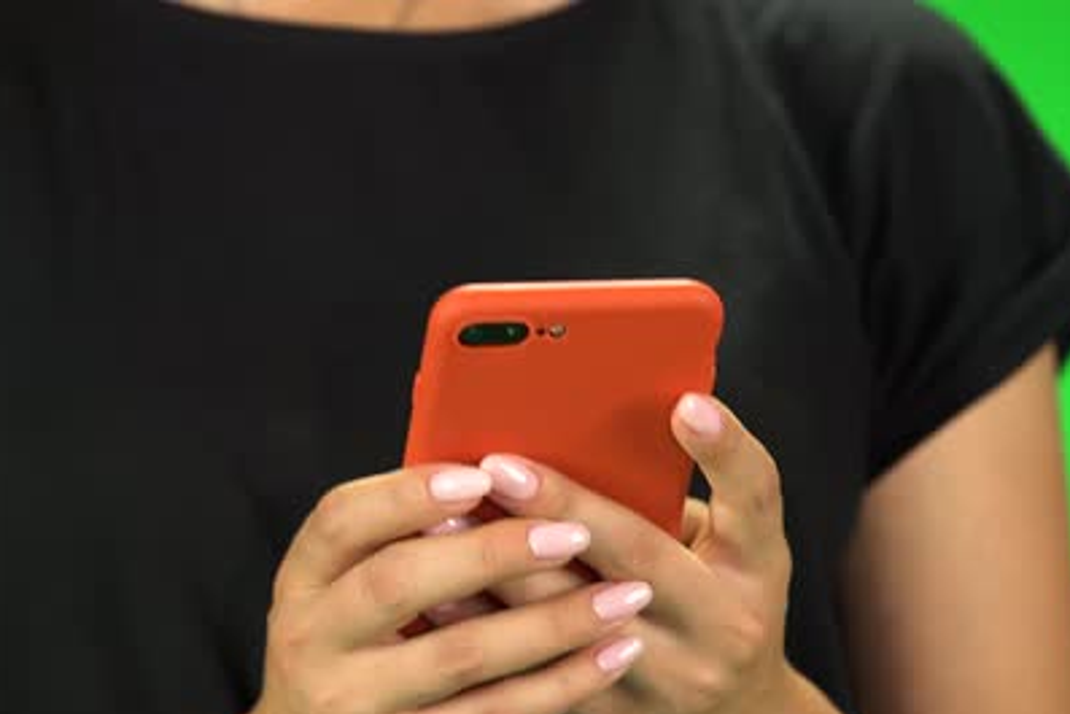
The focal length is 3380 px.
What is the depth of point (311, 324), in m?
1.06
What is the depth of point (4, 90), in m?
1.07
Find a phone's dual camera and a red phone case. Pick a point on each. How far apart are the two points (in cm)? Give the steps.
Phone's dual camera: at (505, 332), depth: about 88.8 cm
Red phone case: at (572, 383), depth: about 90.5 cm
Gap in the image plane: about 2.3 cm
Depth gap = 90.5 - 88.8 = 1.7 cm
Straight-line distance = sqrt(gap in the image plane^2 + depth gap^2) = sqrt(2.3^2 + 1.7^2) = 2.9 cm
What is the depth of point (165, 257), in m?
1.06
